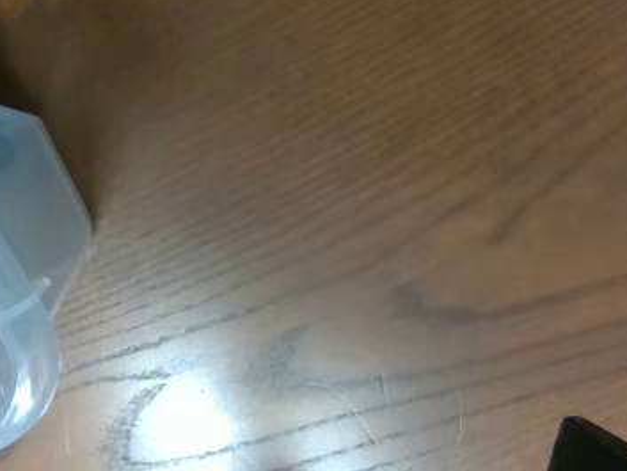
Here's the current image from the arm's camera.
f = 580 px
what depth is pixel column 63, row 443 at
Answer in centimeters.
28.5
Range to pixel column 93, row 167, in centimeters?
25.7
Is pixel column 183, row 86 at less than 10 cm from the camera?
No
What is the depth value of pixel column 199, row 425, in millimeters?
292
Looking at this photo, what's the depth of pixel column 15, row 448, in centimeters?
28.2
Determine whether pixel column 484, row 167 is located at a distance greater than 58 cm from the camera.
No
